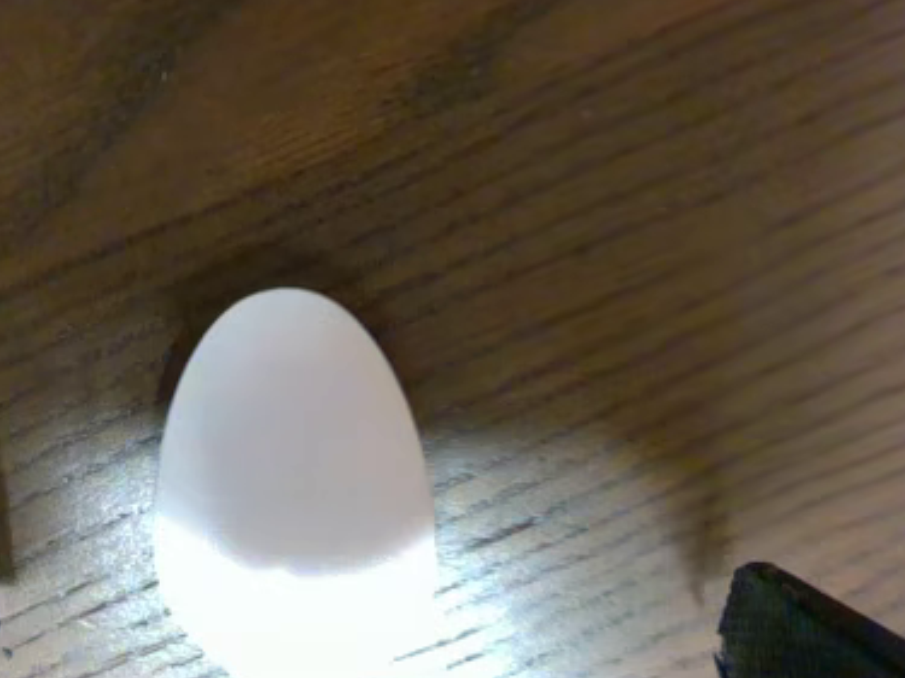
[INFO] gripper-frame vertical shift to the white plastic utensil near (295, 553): 8 mm up
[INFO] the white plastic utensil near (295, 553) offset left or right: 6 mm left
